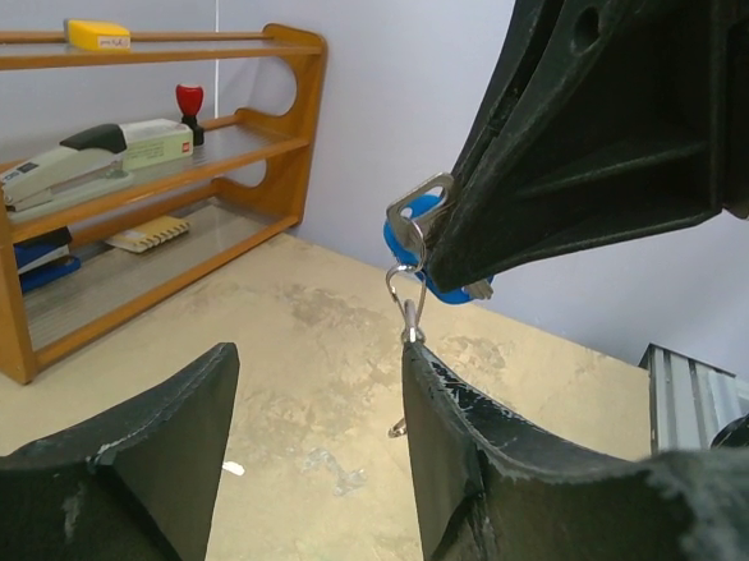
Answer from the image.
Q1. Vertically in the frame, which direction is the stapler at [79, 170] from the wooden rack at [21, 332]: down or up?
A1. up

Q2. Must the stapler at [79, 170] go left or right to be in the horizontal centre of the picture?
A2. right

Q3. Does moving the gripper forward 8 cm result in the fingertips stopping short of the wooden rack at [21, 332]? (yes/no)
A3. yes

Q4. Could you check whether the wooden rack at [21, 332] is right or left of the gripper in this image?
A4. left

Q5. Moving the gripper 13 cm ahead, are its fingertips carried past the stapler at [79, 170]? (yes/no)
A5. no

